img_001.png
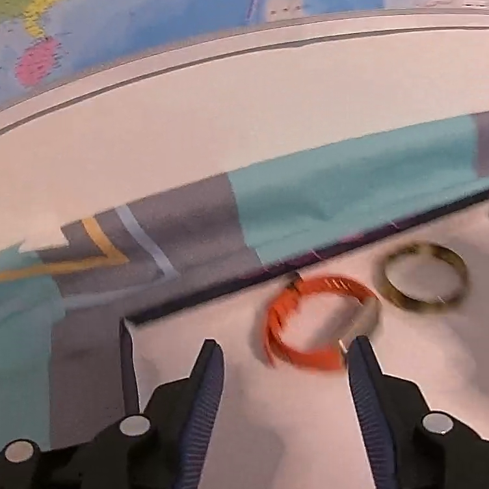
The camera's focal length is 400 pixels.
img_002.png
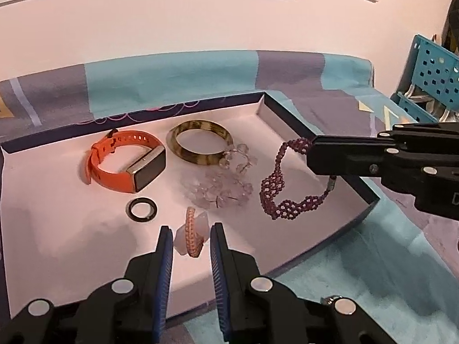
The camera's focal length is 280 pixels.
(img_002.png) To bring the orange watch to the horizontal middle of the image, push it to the right.
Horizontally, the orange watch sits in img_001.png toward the right.
